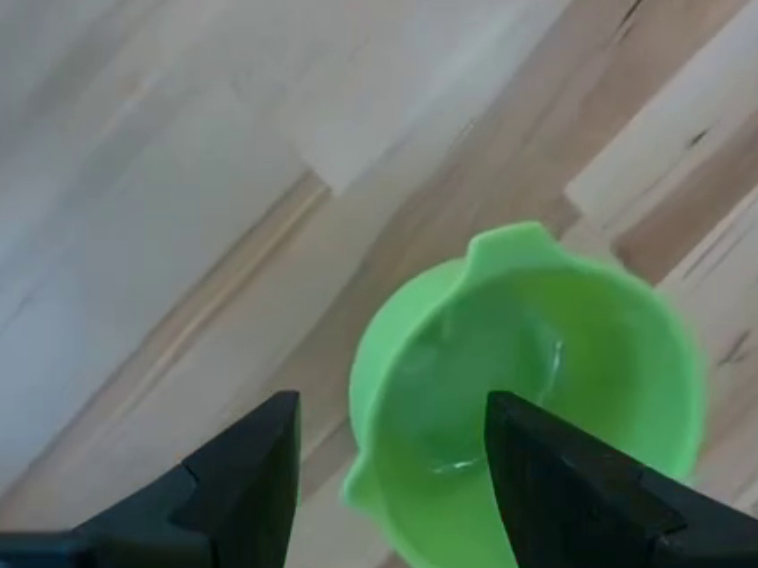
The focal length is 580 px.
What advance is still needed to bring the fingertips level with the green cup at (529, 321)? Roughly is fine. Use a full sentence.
Along the gripper's pointing direction, the green cup at (529, 321) lies ahead of the fingertips by 0.06 meters.

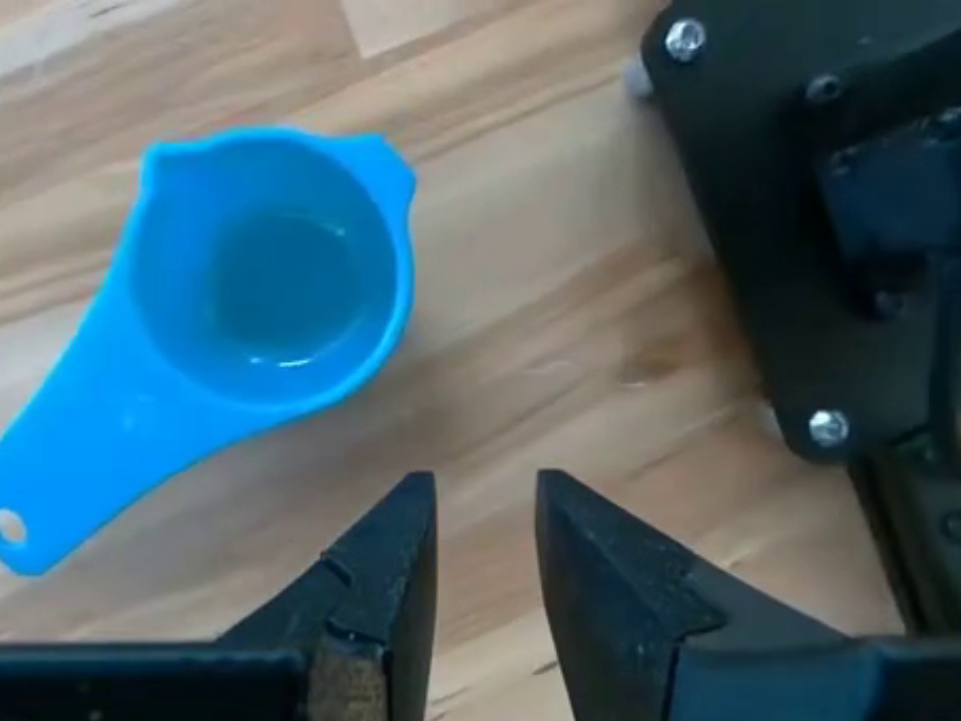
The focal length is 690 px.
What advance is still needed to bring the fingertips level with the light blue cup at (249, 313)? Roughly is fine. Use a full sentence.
Along the gripper's pointing direction, the light blue cup at (249, 313) lies ahead of the fingertips by 0.07 meters.

